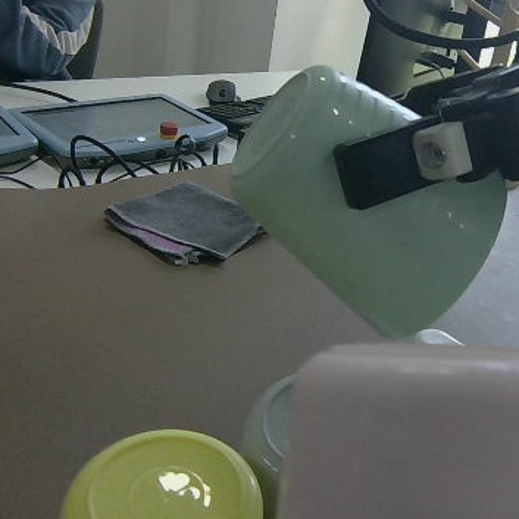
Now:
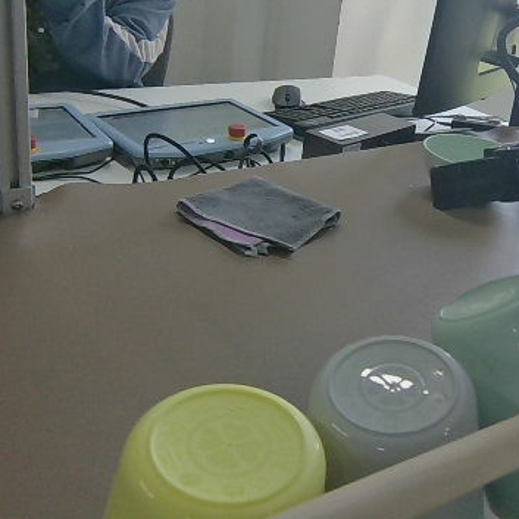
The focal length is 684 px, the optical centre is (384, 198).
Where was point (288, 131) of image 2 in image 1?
[222, 129]
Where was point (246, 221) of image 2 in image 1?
[176, 228]
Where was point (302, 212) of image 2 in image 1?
[233, 219]
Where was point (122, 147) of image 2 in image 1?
[48, 146]
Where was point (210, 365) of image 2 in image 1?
[138, 381]
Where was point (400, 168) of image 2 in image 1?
hidden
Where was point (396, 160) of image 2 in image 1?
hidden
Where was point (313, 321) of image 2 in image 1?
[244, 332]
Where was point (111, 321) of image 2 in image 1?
[34, 336]
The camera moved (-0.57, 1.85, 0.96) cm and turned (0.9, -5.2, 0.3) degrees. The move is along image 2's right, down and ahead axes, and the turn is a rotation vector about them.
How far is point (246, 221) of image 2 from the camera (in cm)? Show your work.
Match in image 1: (176, 228)
Lens distortion: small
With the camera's turn undone = (176, 228) rotated by (-0.9, 5.2, -0.3) degrees = (242, 239)
Shift in y = 239 − 221 = 18 px
Pixels from centre = 239 − 198 = 41 px
Depth = (focal length × move down − pixels from centre × move ahead) / shift = (684 × 1.85 − 41 × 0.96) / 18 = (1265.4 − 39.36) / 18 = 1226.04 / 18 = 68.1 cm
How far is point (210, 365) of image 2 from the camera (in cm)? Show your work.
Match in image 1: (138, 381)
Lens distortion: small
With the camera's turn undone = (138, 381) rotated by (-0.9, 5.2, -0.3) degrees = (206, 388)
Shift in y = 388 − 365 = 23 px
Pixels from centre = 388 − 198 = 190 px
Depth = (focal length × move down − pixels from centre × move ahead) / shift = (684 × 1.85 − 190 × 0.96) / 23 = (1265.4 − 182.4) / 23 = 1083 / 23 = 47.1 cm
